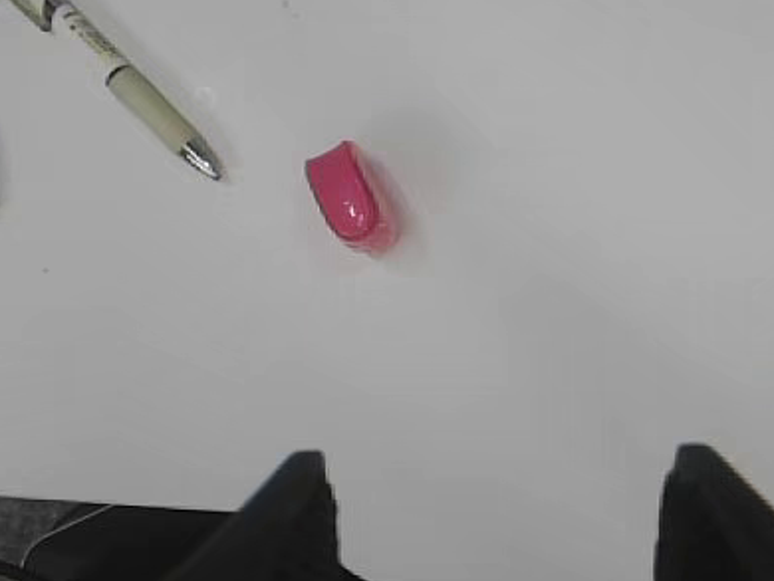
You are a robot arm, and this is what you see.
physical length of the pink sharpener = 4 centimeters
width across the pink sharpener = 2 centimeters
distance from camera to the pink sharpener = 33 centimeters
